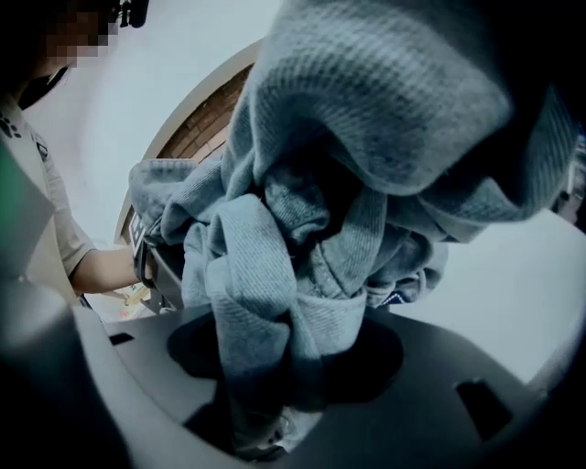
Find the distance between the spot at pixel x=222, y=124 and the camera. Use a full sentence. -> The distance from the camera to the spot at pixel x=222, y=124 is 452 mm.
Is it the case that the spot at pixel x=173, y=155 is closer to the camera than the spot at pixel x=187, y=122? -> no
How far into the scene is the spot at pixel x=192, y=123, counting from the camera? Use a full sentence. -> By my estimate, the spot at pixel x=192, y=123 is 454 mm from the camera.
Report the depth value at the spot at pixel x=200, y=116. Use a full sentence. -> Looking through the camera, the spot at pixel x=200, y=116 is about 438 mm away.
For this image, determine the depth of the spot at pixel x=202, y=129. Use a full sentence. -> The spot at pixel x=202, y=129 has a depth from the camera of 467 mm.
